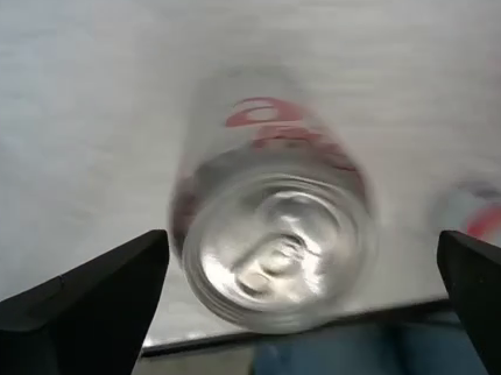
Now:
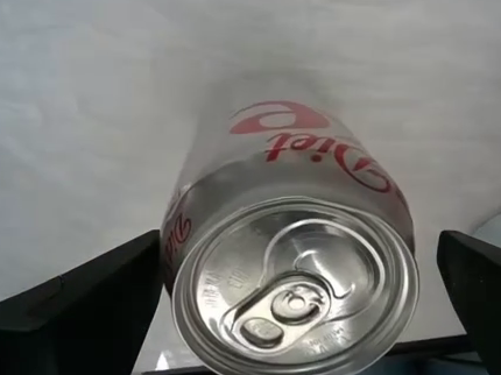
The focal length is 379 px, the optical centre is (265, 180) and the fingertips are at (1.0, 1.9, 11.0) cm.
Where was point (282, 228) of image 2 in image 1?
[266, 200]
